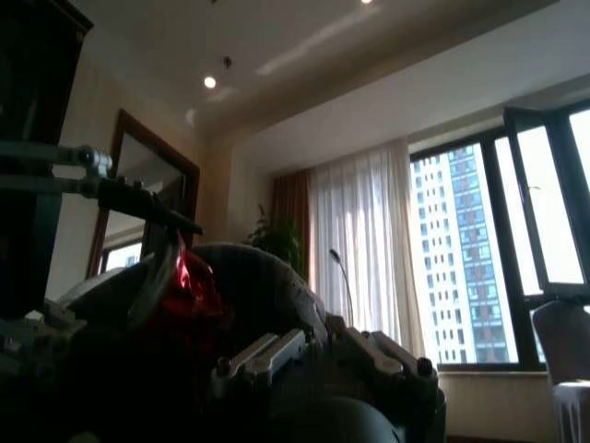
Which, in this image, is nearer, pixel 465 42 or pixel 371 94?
pixel 465 42

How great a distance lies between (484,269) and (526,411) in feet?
3.10

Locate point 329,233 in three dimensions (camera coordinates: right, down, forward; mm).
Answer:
(384, 54, 3566)

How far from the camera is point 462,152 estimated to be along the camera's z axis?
3254 mm

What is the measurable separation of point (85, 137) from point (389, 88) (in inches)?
99.48

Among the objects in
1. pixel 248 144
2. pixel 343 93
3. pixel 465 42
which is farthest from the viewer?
pixel 248 144

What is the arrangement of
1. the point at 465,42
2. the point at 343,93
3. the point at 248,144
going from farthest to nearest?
the point at 248,144 → the point at 343,93 → the point at 465,42

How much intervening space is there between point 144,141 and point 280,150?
4.602 ft

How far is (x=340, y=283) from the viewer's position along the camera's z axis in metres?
3.33

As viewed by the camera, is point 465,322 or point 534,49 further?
point 465,322

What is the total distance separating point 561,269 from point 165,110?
3857mm

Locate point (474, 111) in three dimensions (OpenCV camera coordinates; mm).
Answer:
(1792, -886, 3006)

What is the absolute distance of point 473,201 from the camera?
10.084 feet

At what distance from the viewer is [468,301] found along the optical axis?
286.5cm

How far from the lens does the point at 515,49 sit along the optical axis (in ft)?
7.75

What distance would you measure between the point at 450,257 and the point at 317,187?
1.63m

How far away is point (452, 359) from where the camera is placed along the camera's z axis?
280.6cm

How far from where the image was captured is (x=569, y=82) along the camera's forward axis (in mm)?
2722

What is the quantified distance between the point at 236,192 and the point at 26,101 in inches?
68.16

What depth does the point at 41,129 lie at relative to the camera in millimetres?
2106

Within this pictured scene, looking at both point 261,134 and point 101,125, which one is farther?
point 261,134

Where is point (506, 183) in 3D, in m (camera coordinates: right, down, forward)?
(2.100, -0.337, 2.976)

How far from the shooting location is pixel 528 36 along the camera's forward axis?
2266mm
